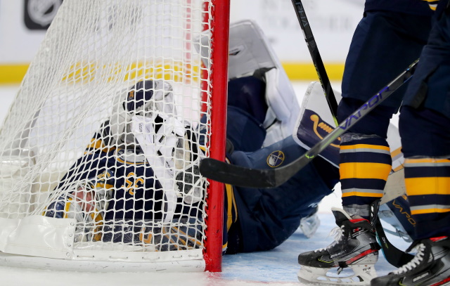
What's the depth to the goalie glove at pixel x=171, y=154? Approx. 3.09 meters.
Camera distance of the stick blade at pixel x=237, y=174? Approx. 2.62 meters.
Where along the depth axis is the goalie mask at pixel x=140, y=107, counting from the camera? Approx. 3.16 meters.
Using depth, how far is the goalie lying on ice at pixel x=162, y=159 from the stick blade at pixel x=237, y=174? Approx. 0.55 meters.
